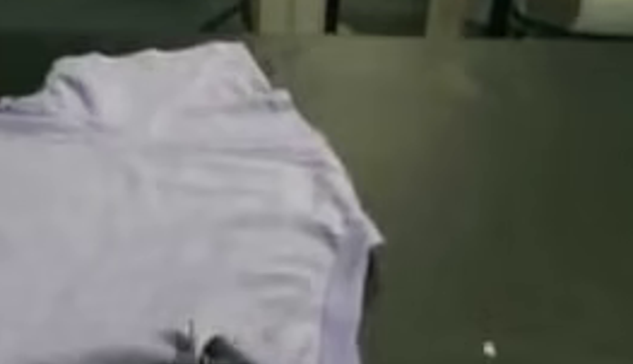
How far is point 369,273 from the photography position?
400mm

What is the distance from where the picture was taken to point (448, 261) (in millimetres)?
415

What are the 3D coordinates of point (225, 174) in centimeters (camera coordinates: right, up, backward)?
(-5.3, 0.4, -44.9)

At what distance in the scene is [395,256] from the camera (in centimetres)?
41.4

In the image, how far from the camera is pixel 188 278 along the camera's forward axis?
1.203ft

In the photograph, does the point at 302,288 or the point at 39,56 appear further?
the point at 39,56

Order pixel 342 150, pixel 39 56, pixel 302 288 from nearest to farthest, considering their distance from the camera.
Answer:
pixel 302 288 → pixel 342 150 → pixel 39 56

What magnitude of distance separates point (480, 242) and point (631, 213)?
0.09 meters

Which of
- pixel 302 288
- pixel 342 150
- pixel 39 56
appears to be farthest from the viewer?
pixel 39 56

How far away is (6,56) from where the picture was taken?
59.3 cm

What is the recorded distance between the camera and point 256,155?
47.8cm

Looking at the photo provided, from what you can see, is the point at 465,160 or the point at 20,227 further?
the point at 465,160

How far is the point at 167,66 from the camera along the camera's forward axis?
584 mm

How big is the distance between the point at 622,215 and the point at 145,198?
0.26 meters

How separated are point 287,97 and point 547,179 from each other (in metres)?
0.17

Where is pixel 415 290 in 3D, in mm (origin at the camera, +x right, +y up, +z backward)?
(45, -51, -392)

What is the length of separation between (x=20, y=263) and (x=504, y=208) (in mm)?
262

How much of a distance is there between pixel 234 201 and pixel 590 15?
8.354ft

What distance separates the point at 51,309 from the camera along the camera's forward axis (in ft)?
1.10

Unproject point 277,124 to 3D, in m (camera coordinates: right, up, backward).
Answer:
(-0.027, 0.037, -0.519)

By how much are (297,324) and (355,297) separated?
0.04 m

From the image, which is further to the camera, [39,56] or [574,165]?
[39,56]

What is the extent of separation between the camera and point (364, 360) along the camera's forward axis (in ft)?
1.14
